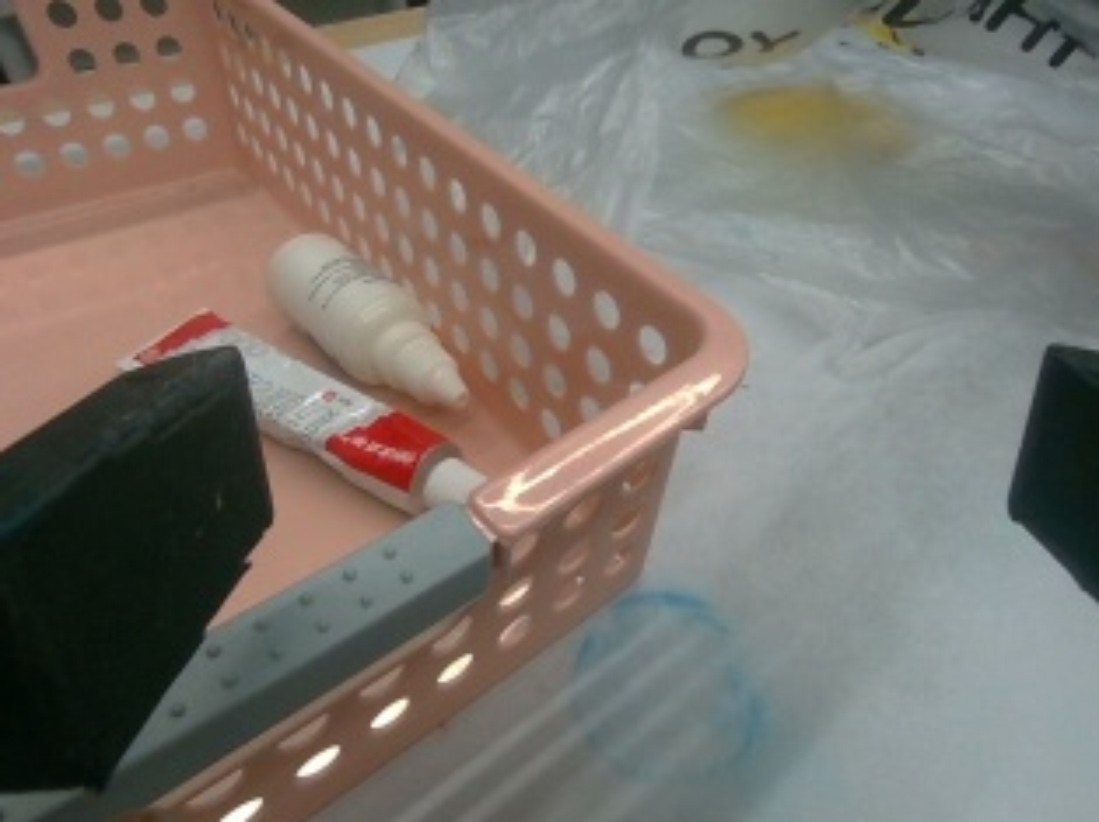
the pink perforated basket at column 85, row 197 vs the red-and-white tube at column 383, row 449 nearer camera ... the red-and-white tube
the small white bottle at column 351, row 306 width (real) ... 29 millimeters
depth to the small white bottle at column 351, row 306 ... 225 millimeters
